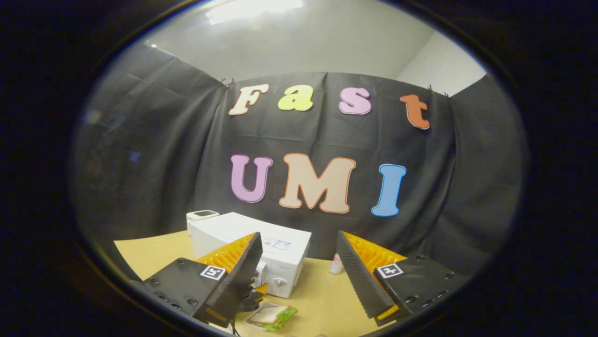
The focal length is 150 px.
> What's the range from the camera to the spot at pixel (364, 143) in cm? Roughly is fine.
73 cm
> which one is more distant the spot at pixel (335, 188) or the spot at pixel (195, 186)
the spot at pixel (195, 186)
> Is the spot at pixel (241, 179) nearer to the camera than the spot at pixel (407, 182), or the other way round?
the spot at pixel (407, 182)
